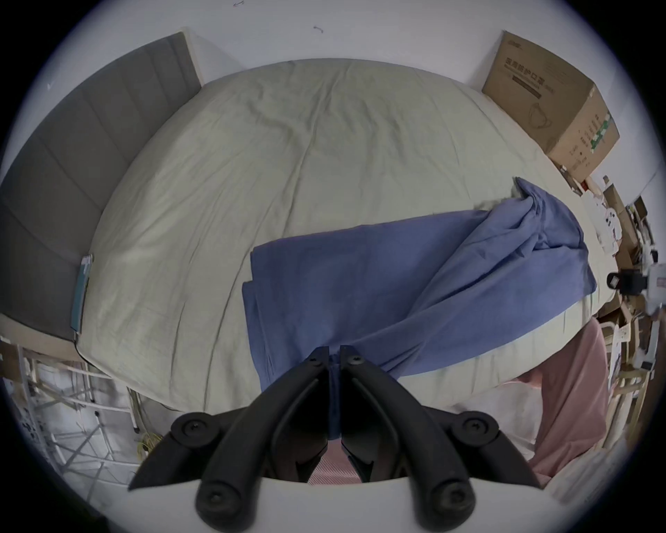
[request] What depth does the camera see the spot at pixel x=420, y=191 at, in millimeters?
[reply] I'd say 233mm.
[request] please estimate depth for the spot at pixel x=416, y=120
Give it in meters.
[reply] Looks like 0.311m.
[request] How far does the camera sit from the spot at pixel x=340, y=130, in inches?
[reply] Roughly 11.0in from the viewpoint.
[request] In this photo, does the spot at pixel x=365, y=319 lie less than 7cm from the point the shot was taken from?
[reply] Nope.
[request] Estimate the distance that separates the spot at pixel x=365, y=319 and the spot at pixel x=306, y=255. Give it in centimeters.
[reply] Roughly 8.1cm.
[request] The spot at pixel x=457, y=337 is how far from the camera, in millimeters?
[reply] I'd say 158mm.
